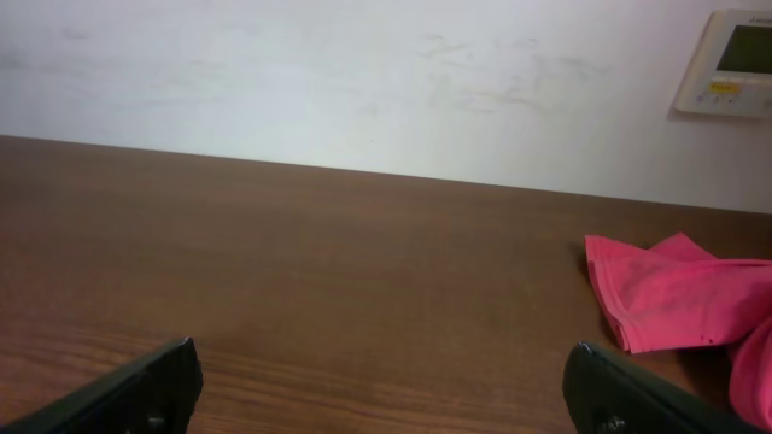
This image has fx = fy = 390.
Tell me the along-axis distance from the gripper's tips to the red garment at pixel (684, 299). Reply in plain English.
The remaining forward travel before the fingers are even with the red garment at pixel (684, 299) is 0.210 metres.

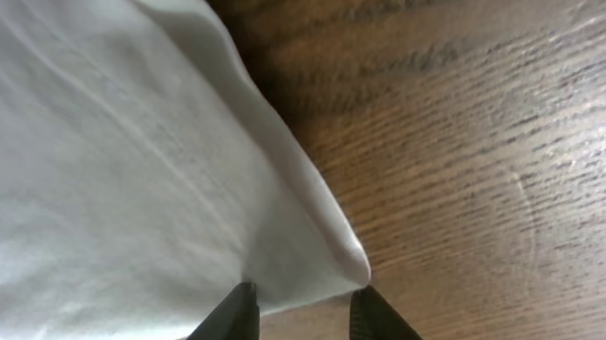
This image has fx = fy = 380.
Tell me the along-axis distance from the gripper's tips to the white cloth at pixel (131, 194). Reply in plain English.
The remaining forward travel before the fingers are even with the white cloth at pixel (131, 194) is 0.008 metres.

